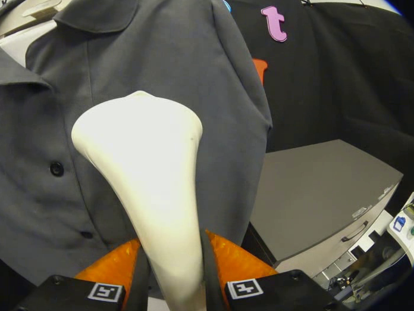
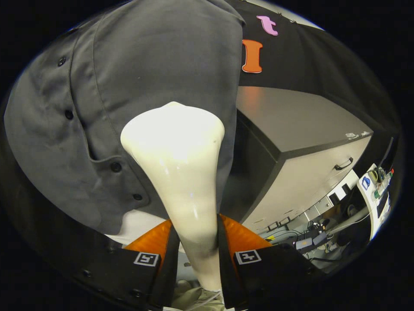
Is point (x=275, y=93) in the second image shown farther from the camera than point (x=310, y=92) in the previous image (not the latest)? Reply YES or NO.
NO
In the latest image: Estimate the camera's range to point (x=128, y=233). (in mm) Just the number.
287
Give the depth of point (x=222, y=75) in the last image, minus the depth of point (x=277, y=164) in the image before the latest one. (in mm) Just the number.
-325
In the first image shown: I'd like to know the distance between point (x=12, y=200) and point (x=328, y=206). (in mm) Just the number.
470
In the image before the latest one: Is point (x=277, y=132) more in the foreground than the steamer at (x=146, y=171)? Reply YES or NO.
NO
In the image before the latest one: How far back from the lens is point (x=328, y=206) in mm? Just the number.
295
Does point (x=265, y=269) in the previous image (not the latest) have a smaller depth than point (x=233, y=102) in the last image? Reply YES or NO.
YES
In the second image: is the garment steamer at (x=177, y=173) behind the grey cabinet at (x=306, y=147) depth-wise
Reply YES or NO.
NO
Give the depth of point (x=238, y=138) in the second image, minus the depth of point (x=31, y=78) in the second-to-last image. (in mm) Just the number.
117
